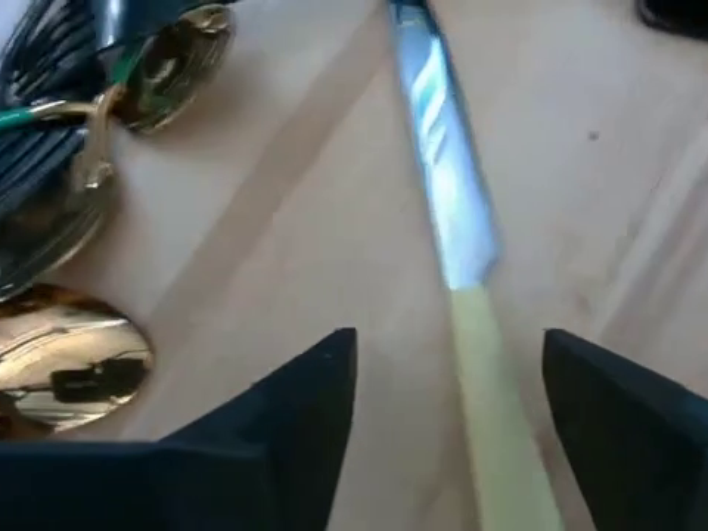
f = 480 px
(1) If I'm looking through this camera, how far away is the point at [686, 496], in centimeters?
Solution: ~4.9 centimeters
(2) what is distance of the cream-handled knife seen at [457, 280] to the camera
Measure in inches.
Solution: ~5.0 inches
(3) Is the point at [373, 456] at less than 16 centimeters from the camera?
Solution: Yes
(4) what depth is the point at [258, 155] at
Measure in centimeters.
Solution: ~14.9 centimeters
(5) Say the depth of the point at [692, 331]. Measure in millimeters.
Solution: ~114 millimeters
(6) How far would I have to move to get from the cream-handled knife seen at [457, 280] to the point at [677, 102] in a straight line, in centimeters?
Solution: ~8.2 centimeters
